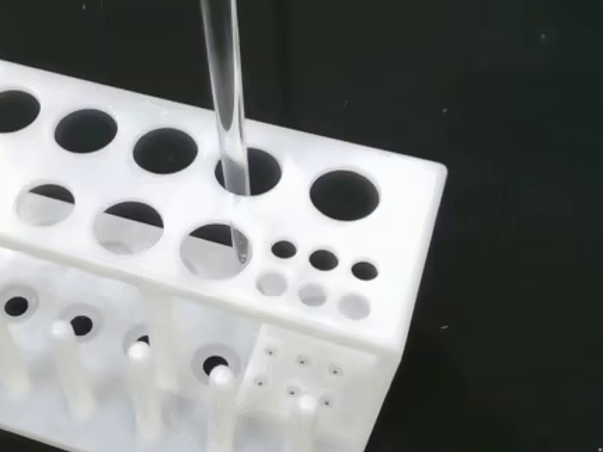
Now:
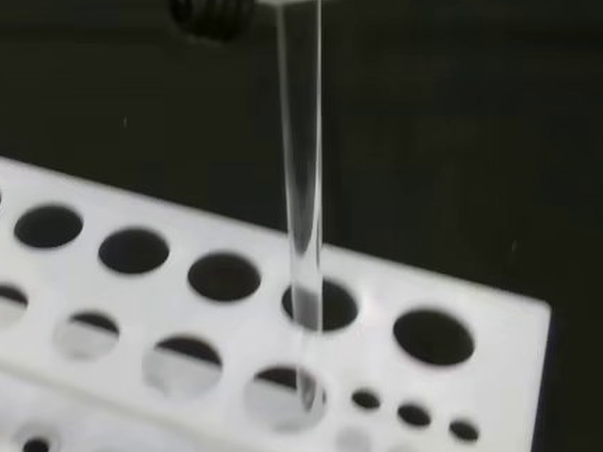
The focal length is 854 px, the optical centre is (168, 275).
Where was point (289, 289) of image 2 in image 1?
[220, 160]
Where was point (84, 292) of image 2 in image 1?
[42, 169]
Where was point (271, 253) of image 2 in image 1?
[205, 129]
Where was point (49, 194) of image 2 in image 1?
[8, 82]
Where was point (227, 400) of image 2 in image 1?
[167, 255]
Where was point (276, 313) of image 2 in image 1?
[210, 181]
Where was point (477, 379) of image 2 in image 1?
[377, 228]
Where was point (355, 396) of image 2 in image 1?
[274, 248]
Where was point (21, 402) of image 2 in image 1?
[1, 266]
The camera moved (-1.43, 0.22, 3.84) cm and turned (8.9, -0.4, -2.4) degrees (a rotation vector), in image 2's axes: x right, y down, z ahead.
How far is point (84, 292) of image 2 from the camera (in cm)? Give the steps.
Match in image 1: (42, 169)
Lens distortion: small
Corrected for the turn = (42, 169) rotated by (-8.9, 0.4, 2.4) degrees = (51, 297)
Shift in x = 51 - 84 = -33 px
Pixels from centre = 51 - 168 = -117 px
Depth = (focal length * move right - pixels from centre * move ahead) / shift = (854 * (-1.43) - (-117) * 3.84) / (-33) = (-1221.22 - (-449.28)) / (-33) = -771.94 / (-33) = 23.4 cm
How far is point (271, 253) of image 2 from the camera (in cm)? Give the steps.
Match in image 1: (205, 129)
Lens distortion: small
Corrected for the turn = (205, 129) rotated by (-8.9, 0.4, 2.4) degrees = (214, 265)
Shift in x = 214 - 271 = -57 px
Pixels from centre = 214 - 168 = 46 px
Depth = (focal length * move right - pixels from centre * move ahead) / shift = (854 * (-1.43) - 46 * 3.84) / (-57) = (-1221.22 - 176.64) / (-57) = -1397.86 / (-57) = 24.5 cm
